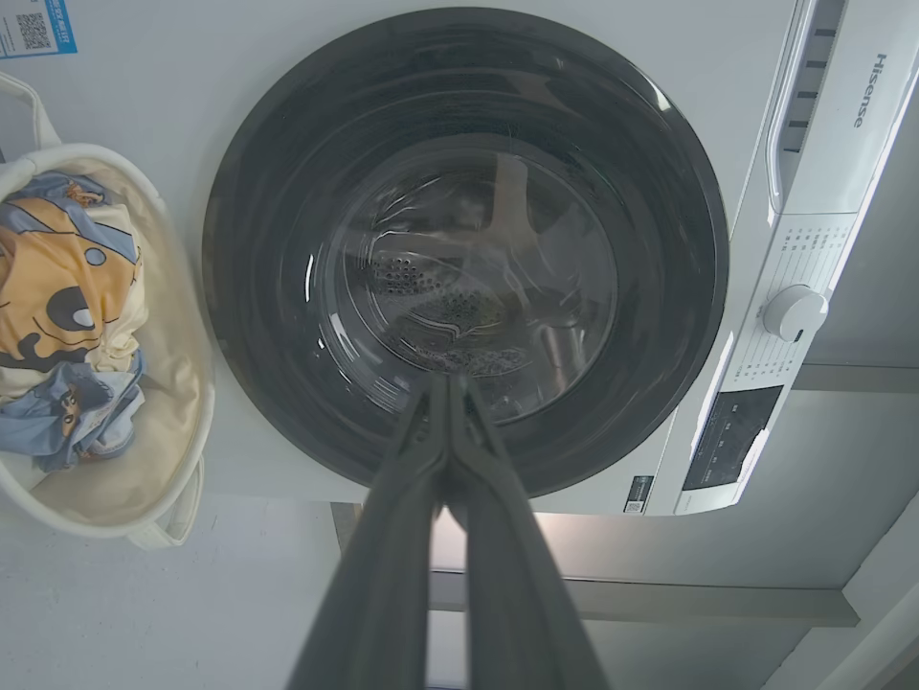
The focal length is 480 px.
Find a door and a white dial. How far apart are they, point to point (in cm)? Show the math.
Door: at (269, 191), depth: about 40.0 cm
White dial: at (793, 312), depth: about 50.0 cm
Gap in the image plane: about 53.0 cm
Depth gap = 50.0 - 40.0 = 10.0 cm
Straight-line distance = sqrt(gap in the image plane^2 + depth gap^2) = sqrt(53.0^2 + 10.0^2) = 53.9 cm
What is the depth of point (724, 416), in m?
0.59
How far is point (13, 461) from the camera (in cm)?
37.3
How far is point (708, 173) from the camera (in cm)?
38.0
